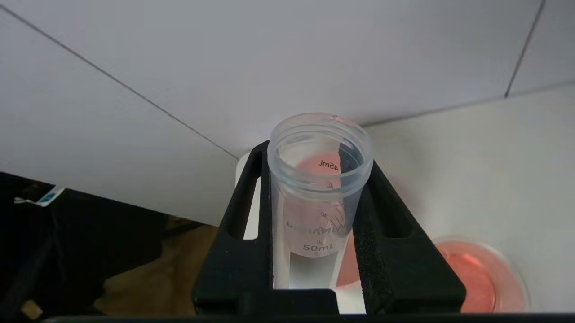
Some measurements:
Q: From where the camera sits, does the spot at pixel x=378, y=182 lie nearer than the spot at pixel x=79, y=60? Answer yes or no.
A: Yes
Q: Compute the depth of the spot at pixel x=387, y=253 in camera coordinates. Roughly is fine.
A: 7 cm
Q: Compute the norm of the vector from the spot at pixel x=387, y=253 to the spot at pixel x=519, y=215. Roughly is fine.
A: 32 cm
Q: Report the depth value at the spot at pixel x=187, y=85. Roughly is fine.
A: 33 cm
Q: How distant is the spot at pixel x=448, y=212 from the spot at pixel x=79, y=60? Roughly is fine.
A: 43 cm
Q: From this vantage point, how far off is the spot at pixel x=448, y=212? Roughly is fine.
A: 33 cm
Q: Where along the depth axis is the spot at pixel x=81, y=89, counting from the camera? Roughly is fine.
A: 33 cm
